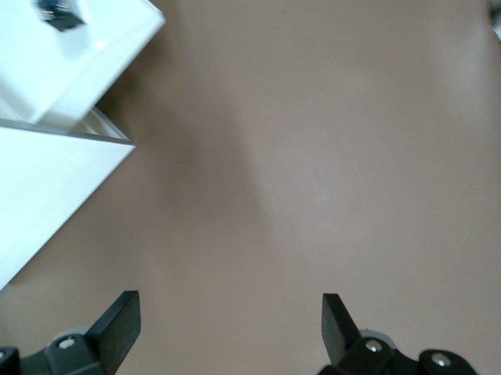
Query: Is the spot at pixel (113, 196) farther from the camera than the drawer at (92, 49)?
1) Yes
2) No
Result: 1
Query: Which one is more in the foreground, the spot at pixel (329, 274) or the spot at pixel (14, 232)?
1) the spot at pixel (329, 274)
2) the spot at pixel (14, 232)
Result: 2
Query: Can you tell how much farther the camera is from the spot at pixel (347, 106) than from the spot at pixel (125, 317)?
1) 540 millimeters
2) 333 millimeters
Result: 2
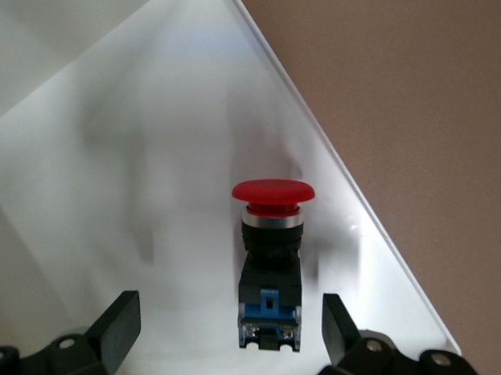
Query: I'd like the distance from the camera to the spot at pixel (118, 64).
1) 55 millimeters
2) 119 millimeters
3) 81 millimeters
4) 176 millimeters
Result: 4
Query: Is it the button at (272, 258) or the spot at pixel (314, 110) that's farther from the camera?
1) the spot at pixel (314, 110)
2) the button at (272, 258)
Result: 1
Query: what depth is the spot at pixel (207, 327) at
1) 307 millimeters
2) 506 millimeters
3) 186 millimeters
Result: 3
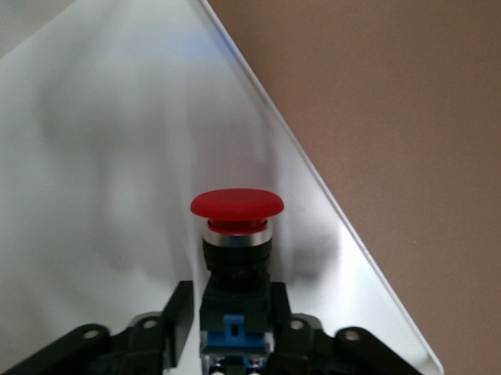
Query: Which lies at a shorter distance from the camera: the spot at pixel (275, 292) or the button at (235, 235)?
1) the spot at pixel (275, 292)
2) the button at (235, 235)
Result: 2
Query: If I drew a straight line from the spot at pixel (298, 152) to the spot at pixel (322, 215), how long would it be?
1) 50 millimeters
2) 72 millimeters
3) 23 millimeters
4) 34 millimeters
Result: 4
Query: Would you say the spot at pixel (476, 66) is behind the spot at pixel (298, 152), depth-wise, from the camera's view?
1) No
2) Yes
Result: 2
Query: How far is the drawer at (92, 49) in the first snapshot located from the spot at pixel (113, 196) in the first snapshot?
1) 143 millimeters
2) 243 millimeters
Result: 2
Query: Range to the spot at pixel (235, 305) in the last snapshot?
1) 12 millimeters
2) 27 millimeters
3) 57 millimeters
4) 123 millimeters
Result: 4
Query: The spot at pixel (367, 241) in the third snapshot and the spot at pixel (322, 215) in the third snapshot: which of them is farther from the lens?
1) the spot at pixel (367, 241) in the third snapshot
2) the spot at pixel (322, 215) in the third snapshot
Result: 1
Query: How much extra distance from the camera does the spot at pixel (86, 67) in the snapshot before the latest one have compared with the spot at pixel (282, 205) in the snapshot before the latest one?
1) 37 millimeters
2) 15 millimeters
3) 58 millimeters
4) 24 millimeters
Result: 1
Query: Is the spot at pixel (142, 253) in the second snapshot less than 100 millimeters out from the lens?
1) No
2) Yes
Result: 1
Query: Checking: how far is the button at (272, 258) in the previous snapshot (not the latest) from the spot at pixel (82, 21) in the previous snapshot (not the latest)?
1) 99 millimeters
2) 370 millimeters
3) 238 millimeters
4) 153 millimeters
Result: 4
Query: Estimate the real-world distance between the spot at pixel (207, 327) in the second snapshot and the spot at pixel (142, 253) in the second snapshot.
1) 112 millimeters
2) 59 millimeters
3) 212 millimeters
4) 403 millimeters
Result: 2
